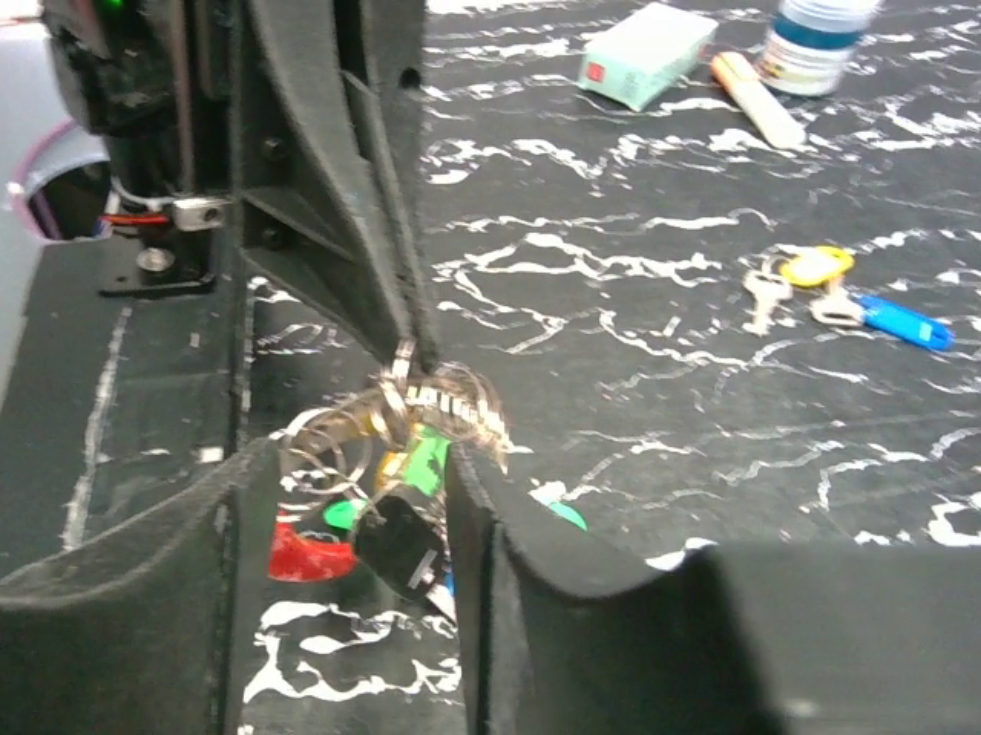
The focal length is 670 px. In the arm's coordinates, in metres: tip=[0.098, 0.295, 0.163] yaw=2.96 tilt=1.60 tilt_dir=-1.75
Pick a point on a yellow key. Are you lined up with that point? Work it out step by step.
Yellow key: pixel (819, 264)
Spot straight below the gripper: (379, 668)
Error right in the image ≈ 0.265 m
Error up in the image ≈ 0.225 m
Image right, in the arm's axes = (cos(yaw), sin(yaw)) = (cos(2.96), sin(2.96)) = (-0.984, 0.181)
Image up, in the arm's axes = (-sin(yaw), cos(yaw)) = (-0.181, -0.984)
Move = error right · image right + error up · image up = 0.265 · (-0.984, 0.181) + 0.225 · (-0.181, -0.984) = (-0.301, -0.173) m
Target = tip + move = (0.098, 0.295) + (-0.301, -0.173) = (-0.203, 0.122) m
Length of the move = √((-0.301)² + (-0.173)²) = 0.347 m
Lined up (within 0.02 m)? 0.347 ≥ 0.02, so no
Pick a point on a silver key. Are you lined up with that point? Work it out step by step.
Silver key: pixel (768, 287)
Spot straight below the gripper: (379, 668)
Error right in the image ≈ 0.230 m
Error up in the image ≈ 0.209 m
Image right, in the arm's axes = (cos(yaw), sin(yaw)) = (cos(2.96), sin(2.96)) = (-0.984, 0.181)
Image up, in the arm's axes = (-sin(yaw), cos(yaw)) = (-0.181, -0.984)
Move = error right · image right + error up · image up = 0.230 · (-0.984, 0.181) + 0.209 · (-0.181, -0.984) = (-0.264, -0.164) m
Target = tip + move = (0.098, 0.295) + (-0.264, -0.164) = (-0.166, 0.131) m
Length of the move = √((-0.264)² + (-0.164)²) = 0.311 m
Lined up (within 0.02 m)? 0.311 ≥ 0.02, so no
